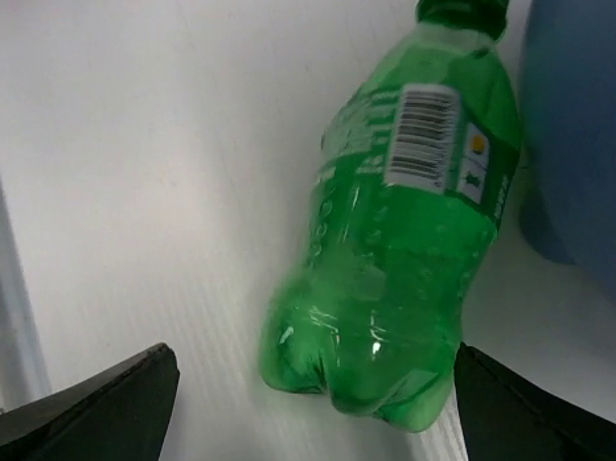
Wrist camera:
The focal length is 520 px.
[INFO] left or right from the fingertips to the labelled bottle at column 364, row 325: Right.
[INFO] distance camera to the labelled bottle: 13.6 centimetres.
